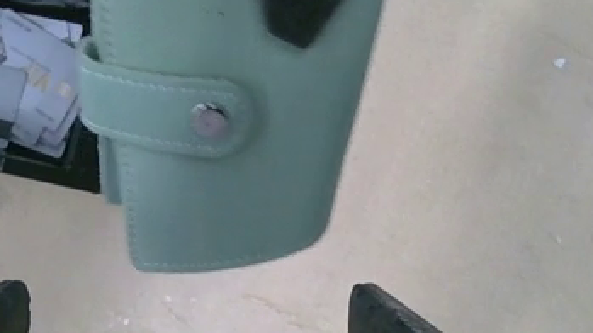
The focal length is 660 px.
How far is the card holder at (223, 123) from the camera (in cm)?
17.8
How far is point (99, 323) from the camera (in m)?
0.439
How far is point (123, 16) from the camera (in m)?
0.154
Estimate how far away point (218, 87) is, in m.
0.165
